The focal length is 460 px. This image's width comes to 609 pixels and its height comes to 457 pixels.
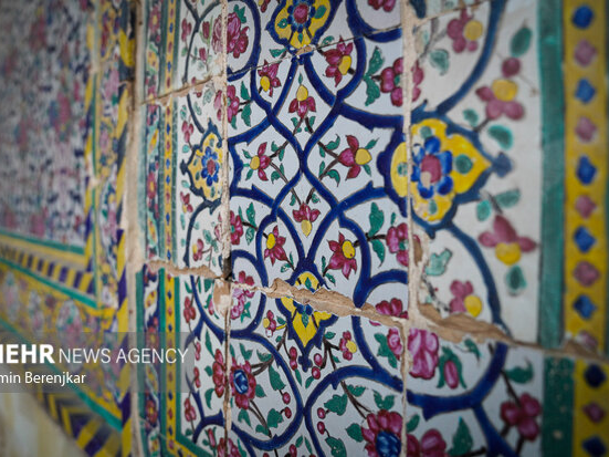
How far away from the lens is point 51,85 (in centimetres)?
100

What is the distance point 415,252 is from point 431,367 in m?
0.08

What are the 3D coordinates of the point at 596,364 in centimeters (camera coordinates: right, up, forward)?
(16, -8, 26)

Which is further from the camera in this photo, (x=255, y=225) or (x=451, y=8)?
(x=255, y=225)

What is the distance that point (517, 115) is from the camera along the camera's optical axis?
29 centimetres

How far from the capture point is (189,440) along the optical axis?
1.89 feet

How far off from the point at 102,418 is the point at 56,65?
0.72 m

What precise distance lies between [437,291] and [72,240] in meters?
0.81

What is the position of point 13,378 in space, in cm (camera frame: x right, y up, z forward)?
(-72, -37, 113)

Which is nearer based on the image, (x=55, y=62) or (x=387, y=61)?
(x=387, y=61)

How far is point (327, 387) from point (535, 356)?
0.18 meters

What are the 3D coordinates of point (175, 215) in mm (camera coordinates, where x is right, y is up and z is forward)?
(-164, 17, 583)

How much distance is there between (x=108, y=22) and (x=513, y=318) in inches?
28.8

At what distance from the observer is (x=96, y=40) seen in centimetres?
78

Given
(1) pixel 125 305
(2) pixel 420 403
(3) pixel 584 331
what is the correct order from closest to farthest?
(3) pixel 584 331 < (2) pixel 420 403 < (1) pixel 125 305

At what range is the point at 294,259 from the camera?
43cm

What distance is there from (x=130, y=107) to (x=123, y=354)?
0.37m

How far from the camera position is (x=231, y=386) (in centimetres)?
51

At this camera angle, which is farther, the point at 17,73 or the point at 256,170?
the point at 17,73

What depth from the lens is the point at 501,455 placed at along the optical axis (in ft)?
1.00

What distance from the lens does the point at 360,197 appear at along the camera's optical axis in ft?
1.22

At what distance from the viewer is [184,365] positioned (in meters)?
0.58

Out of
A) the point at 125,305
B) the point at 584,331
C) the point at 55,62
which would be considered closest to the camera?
the point at 584,331
